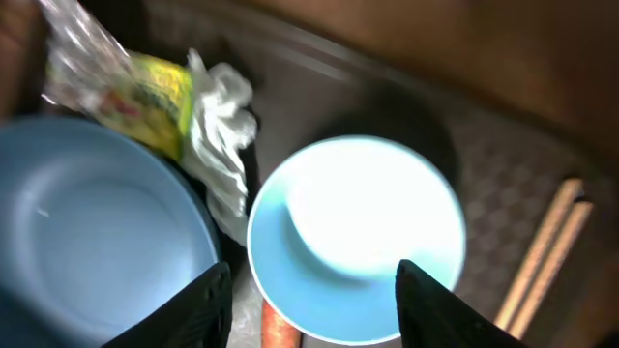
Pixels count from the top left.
[INFO] point (30, 274) z-depth (m): 0.237
[INFO] viewer distance to point (250, 253) (m): 0.176
[INFO] point (450, 117) depth from viewpoint (m): 0.209
[INFO] point (435, 214) vs point (357, 128) nearer: point (435, 214)
[INFO] real distance point (247, 19) to point (392, 172) (m): 0.139
[INFO] point (392, 172) camera depth (m): 0.194
